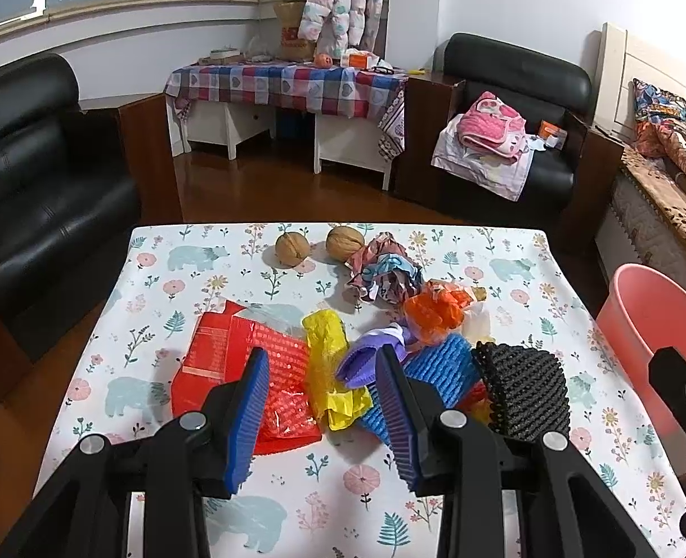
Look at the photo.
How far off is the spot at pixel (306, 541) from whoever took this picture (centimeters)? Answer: Roughly 15.9 centimeters.
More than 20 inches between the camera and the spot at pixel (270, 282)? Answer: No.
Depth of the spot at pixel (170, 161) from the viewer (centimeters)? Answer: Roughly 95.9 centimeters.
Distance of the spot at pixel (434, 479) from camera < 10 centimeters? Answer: Yes.
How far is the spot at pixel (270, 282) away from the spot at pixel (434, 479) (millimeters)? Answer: Roughly 279 millimeters.
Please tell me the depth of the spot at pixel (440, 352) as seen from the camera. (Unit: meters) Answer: Roughly 0.227 meters.
